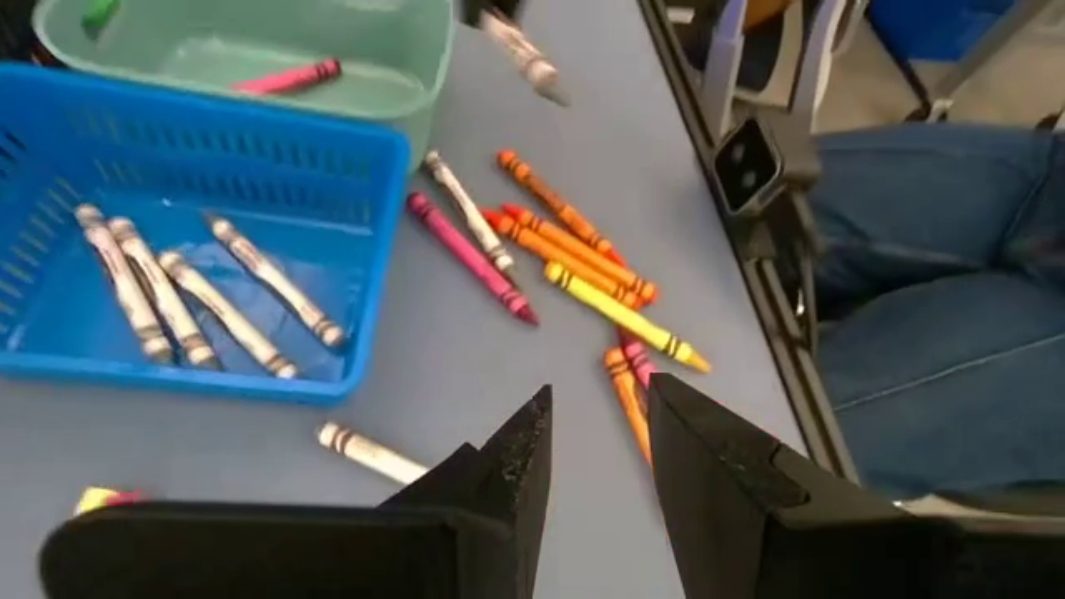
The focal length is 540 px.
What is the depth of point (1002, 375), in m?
0.434
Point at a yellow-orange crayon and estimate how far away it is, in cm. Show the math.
Position in the image: (626, 316)
Edge pixels: (547, 268), (709, 369)
Apparent span = sqrt((709 - 547)^2 + (369 - 268)^2) = 191 px
True span ≈ 9.1 cm
Distance = focal length * true span / apparent span = 540 * 9.1 / 191 = 25.7 cm
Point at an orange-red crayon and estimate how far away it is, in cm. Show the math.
Position in the image: (511, 163)
Edge pixels: (500, 152), (620, 264)
Apparent span = sqrt((620 - 500)^2 + (264 - 152)^2) = 164 px
True span ≈ 8.8 cm
Distance = focal length * true span / apparent span = 540 * 8.8 / 164 = 29.0 cm
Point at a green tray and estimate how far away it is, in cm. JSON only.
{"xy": [190, 44], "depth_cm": 28.4}
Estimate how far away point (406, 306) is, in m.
0.244
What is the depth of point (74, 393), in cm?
20.0
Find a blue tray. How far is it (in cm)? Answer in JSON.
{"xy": [153, 152], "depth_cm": 22.2}
